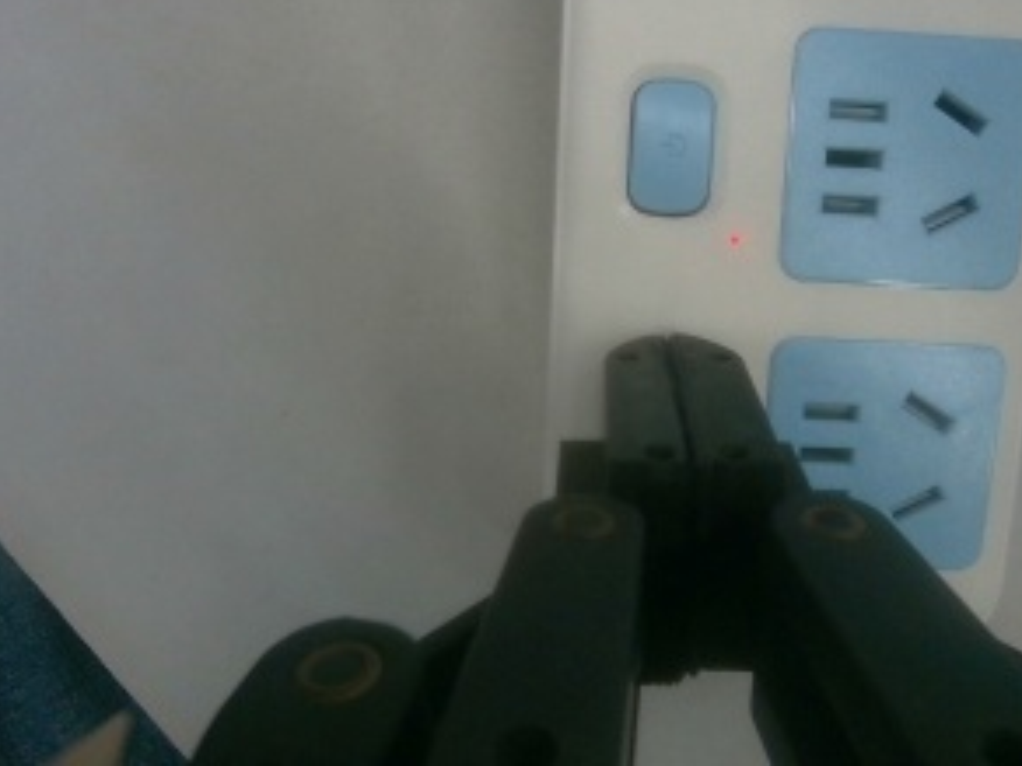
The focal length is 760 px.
For my lab report, what is the width of the small blue button at (673, 117) (centimeters)? Leave out the unit.
Answer: 1.1
Depth to the small blue button at (673, 117), please. Give it in centimeters. Leave out the unit.
Answer: 10.3
The small blue button at (673, 117) length (centimeters)? Leave out the unit.
Answer: 1.8
I'd like to know the distance between the small blue button at (673, 117) and the power strip at (817, 71). Give it in centimeters. Leave out the unit.
Answer: 2.0
